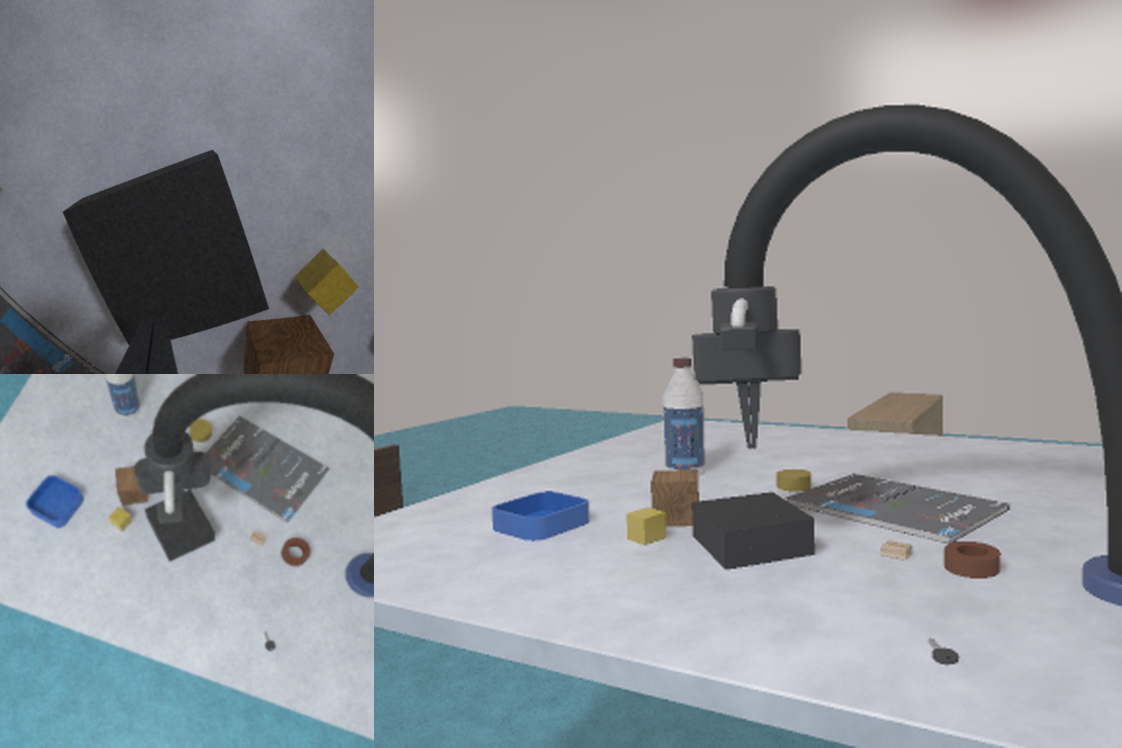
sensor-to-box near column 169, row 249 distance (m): 0.204
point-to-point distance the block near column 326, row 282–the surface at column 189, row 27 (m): 0.216
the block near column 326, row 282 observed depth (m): 0.221
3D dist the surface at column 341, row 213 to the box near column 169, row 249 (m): 0.146
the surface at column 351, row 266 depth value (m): 0.254
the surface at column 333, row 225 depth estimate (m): 0.247
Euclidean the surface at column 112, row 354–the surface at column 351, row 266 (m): 0.233
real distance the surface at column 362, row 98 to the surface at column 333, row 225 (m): 0.107
